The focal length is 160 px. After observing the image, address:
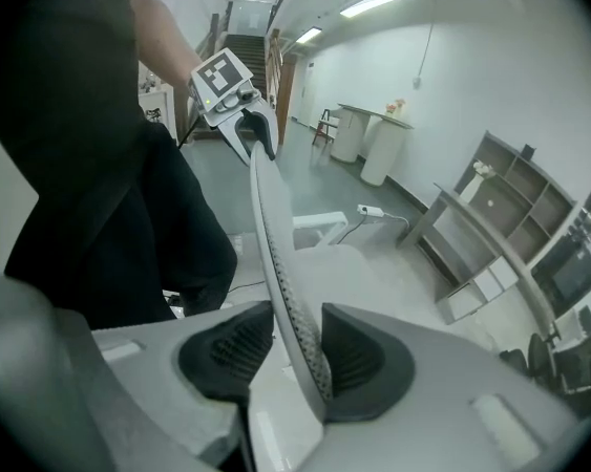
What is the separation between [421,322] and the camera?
933 millimetres

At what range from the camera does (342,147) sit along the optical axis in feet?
6.57

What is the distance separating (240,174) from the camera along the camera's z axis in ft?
4.72

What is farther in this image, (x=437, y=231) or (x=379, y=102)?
(x=379, y=102)

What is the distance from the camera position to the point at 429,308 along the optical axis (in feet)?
3.33

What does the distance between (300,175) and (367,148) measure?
1.32m

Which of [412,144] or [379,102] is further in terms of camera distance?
[379,102]

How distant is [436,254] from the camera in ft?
4.42

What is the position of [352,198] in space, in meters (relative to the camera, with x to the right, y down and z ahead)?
(0.537, -0.350, 1.417)

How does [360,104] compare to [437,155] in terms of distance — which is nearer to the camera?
[437,155]

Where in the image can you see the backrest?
(267, 239)

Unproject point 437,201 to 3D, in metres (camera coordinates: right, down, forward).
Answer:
(1.148, -0.260, 1.001)

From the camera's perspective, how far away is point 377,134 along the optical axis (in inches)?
55.52

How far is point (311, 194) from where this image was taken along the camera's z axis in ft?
4.40

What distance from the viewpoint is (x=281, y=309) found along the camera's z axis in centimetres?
10.5

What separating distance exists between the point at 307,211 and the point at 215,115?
98.7cm

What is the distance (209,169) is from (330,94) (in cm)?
310.0

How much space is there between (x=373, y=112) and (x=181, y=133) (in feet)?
8.40
